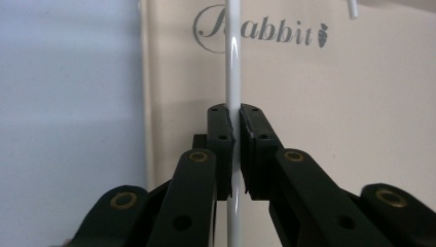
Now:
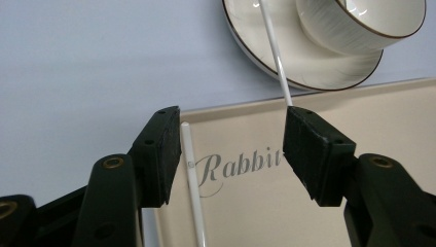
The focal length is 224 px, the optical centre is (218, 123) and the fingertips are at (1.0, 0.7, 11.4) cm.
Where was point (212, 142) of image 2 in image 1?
out of view
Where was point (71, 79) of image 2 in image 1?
out of view
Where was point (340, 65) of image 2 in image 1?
out of view
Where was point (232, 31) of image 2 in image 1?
out of view
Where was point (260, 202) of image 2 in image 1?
[282, 81]
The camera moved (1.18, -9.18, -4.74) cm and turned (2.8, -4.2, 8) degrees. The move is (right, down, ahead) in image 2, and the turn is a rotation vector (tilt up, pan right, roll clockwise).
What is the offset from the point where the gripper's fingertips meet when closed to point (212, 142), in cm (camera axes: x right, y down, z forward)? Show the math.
Match in image 1: out of view, so can't triangulate
Depth ≈ 18.7 cm
Right of the camera = (x - centre x) * depth / focal length = (212 - 218) * 18.7 / 224 = -0.5 cm
Down from the camera = (y - centre y) * depth / focal length = (142 - 123) * 18.7 / 224 = 1.6 cm
Offset = (right, down, depth) - fingertips = (-0.5, 1.6, 18.7) - (1.0, 0.7, 11.4) = (-1.5, 0.9, 7.3) cm
Between the fingers? no
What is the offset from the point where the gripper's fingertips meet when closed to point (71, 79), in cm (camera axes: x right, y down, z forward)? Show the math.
Match in image 1: out of view, so can't triangulate
Depth ≈ 17.3 cm
Right of the camera = (x - centre x) * depth / focal length = (71 - 218) * 17.3 / 224 = -11.4 cm
Down from the camera = (y - centre y) * depth / focal length = (79 - 123) * 17.3 / 224 = -3.4 cm
Offset = (right, down, depth) - fingertips = (-11.4, -3.4, 17.3) - (1.0, 0.7, 11.4) = (-12.4, -4.1, 5.9) cm
Between the fingers? no
